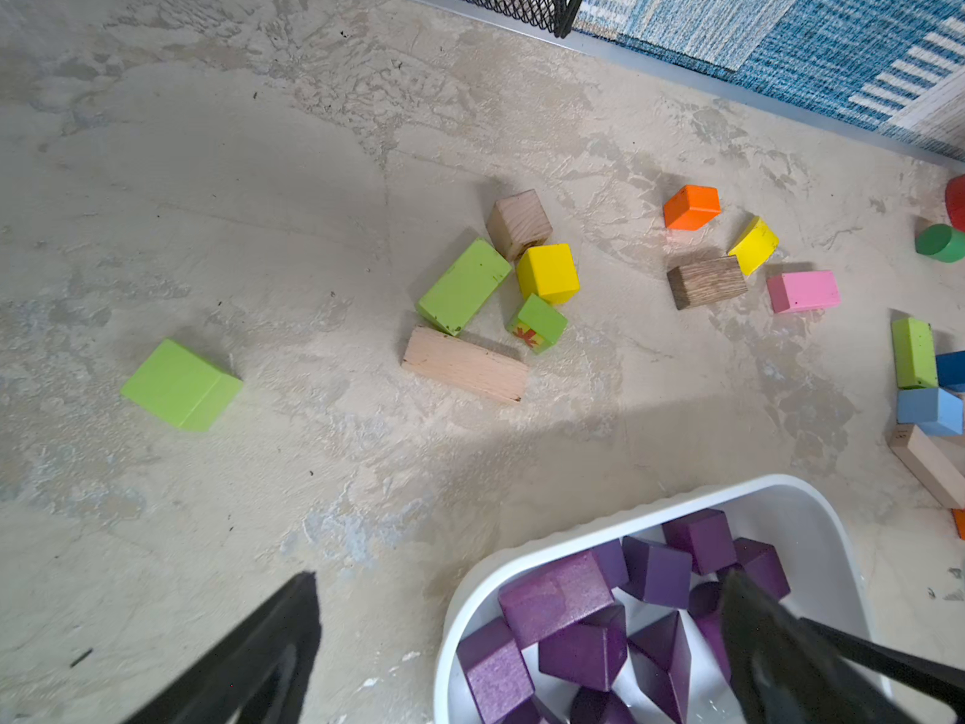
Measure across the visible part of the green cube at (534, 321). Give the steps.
Actual span ≈ 2.9 cm
Endpoints: (520, 309), (557, 341)
Span in the image = √((557 - 520)² + (341 - 309)²) = 49 px
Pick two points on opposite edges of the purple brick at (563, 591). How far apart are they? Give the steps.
Actual span ≈ 5.8 cm
Endpoints: (506, 621), (601, 572)
Span in the image = √((601 - 506)² + (621 - 572)²) = 107 px
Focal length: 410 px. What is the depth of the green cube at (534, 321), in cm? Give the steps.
Depth = focal length × actual span / span in the image = 410 × 2.9 / 49 = 24.3 cm
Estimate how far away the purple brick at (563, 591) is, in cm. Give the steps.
Depth = focal length × actual span / span in the image = 410 × 5.8 / 107 = 22.2 cm
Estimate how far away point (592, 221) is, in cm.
31.2
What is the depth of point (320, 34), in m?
0.279
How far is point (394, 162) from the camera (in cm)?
27.5
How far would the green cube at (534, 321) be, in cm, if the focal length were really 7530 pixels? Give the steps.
Depth = focal length × actual span / span in the image = 7530 × 2.9 / 49 = 445.7 cm
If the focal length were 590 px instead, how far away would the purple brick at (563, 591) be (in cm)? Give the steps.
Depth = focal length × actual span / span in the image = 590 × 5.8 / 107 = 32.0 cm
